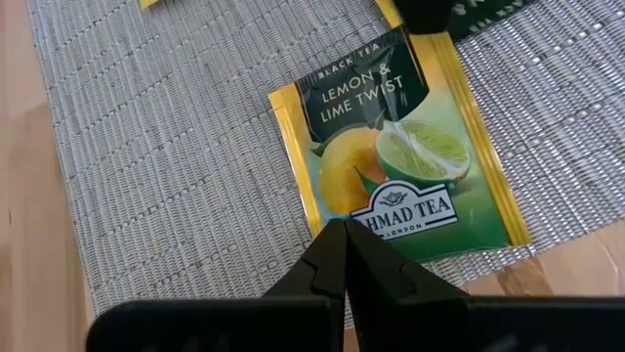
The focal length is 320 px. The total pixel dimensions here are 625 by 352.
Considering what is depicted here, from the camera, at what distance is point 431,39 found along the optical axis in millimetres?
111

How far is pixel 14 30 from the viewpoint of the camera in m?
0.175

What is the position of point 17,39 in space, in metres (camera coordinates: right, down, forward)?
(-0.168, -0.076, 0.174)

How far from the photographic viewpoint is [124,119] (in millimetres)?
152

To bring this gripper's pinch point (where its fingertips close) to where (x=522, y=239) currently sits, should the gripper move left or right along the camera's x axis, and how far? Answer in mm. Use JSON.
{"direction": "right", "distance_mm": 53}

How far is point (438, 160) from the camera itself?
0.343ft

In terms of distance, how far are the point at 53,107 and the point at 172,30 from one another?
7.7 cm

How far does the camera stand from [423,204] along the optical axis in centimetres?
10.4

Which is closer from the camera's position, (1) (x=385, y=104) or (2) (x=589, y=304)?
(2) (x=589, y=304)

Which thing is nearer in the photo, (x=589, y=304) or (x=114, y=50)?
(x=589, y=304)

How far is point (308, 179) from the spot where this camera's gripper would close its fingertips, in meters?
0.024

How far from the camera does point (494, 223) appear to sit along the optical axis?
9.9 cm

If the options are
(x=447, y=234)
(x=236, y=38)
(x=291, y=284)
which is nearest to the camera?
(x=291, y=284)

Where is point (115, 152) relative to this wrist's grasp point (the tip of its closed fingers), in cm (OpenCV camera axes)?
(-10.8, -3.0, 4.1)

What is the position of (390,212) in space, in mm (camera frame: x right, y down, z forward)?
(24, 12, 107)

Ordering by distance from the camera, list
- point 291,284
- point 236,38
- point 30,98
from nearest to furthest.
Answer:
point 291,284, point 236,38, point 30,98

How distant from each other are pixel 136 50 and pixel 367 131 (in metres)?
0.128

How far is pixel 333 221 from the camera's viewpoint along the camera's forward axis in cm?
10.1

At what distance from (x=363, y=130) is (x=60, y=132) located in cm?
15.6

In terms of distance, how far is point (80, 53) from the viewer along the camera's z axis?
166 mm

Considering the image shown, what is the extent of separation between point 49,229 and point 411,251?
0.167 metres

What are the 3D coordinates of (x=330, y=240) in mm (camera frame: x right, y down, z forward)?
(3, 18, 87)

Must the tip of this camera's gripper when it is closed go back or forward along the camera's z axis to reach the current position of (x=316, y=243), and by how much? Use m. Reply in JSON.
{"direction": "back", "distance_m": 0.026}

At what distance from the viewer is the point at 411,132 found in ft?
0.354

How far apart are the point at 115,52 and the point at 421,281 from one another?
18.0cm

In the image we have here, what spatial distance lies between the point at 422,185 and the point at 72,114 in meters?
0.174

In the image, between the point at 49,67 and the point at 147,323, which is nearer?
the point at 147,323
